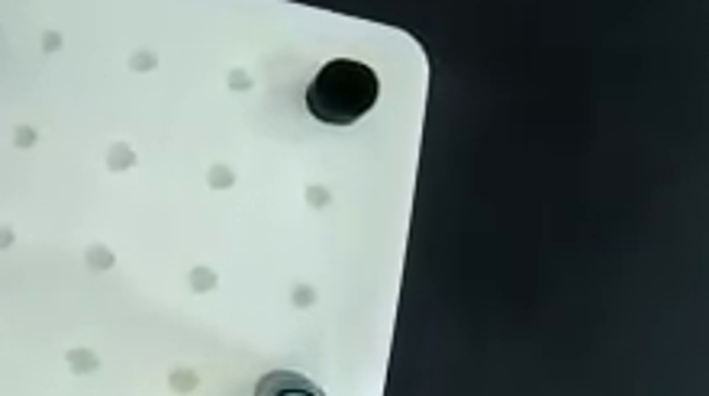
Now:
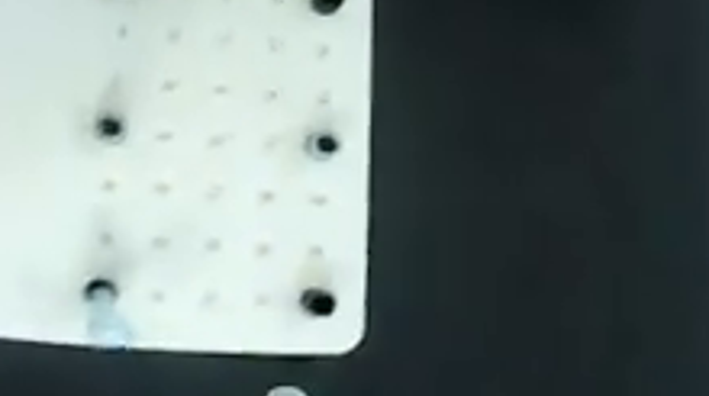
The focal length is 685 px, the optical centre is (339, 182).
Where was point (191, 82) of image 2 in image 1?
[49, 234]
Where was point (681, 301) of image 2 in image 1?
out of view
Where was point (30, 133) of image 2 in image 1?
out of view
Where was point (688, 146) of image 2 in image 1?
out of view
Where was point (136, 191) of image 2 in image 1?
out of view
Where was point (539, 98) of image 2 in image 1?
[687, 293]
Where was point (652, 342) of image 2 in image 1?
out of view
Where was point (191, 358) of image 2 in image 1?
out of view
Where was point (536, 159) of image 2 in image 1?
out of view
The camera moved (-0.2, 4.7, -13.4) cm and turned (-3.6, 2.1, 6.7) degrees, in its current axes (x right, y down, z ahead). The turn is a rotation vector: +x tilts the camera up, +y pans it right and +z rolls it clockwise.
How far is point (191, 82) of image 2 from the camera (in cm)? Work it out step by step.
Match in image 1: (49, 234)
Lens distortion: too large to triangulate
Depth ≈ 25.5 cm
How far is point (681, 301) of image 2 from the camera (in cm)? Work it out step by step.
Match in image 1: out of view, so can't triangulate
Depth ≈ 31.7 cm
